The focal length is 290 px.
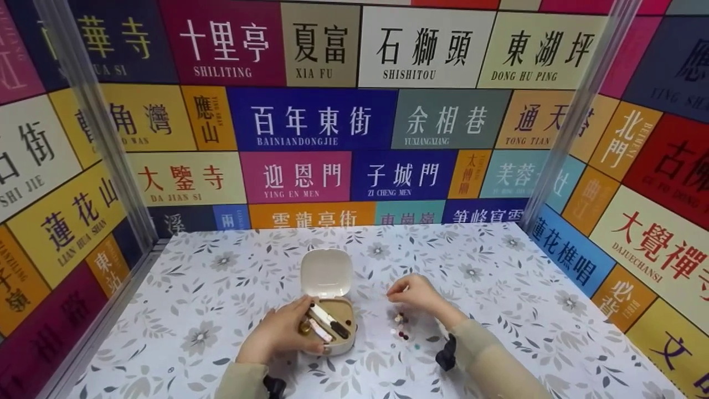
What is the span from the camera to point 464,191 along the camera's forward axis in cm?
91.7

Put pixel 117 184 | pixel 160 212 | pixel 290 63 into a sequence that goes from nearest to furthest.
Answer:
pixel 290 63, pixel 117 184, pixel 160 212

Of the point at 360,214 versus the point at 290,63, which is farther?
the point at 360,214

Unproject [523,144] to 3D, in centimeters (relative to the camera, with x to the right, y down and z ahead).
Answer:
(50.8, -17.3, 84.5)

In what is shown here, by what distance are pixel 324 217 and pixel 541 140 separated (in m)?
0.673

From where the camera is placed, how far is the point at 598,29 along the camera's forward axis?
69.4cm

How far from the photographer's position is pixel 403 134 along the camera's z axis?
31.15 inches

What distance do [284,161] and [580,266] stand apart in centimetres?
86.8

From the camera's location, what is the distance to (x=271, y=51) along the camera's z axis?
0.641 m

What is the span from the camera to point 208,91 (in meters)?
0.682

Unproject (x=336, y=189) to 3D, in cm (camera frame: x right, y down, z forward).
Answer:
(-3.4, -4.3, 86.8)

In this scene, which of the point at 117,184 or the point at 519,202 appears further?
the point at 519,202

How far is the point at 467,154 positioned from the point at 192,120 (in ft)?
2.448

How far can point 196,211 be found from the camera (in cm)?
86.3

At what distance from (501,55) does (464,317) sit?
0.611 metres

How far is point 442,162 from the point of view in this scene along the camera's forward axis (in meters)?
0.858

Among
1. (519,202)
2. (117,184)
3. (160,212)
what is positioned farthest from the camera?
(519,202)

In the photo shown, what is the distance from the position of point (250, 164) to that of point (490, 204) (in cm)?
76.1

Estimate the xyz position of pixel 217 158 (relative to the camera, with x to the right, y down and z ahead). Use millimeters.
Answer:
(-350, -123, 787)

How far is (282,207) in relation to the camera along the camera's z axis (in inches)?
34.88

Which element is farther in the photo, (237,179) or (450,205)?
(450,205)

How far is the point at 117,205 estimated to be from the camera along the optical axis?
771 mm

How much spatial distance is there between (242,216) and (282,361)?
461mm
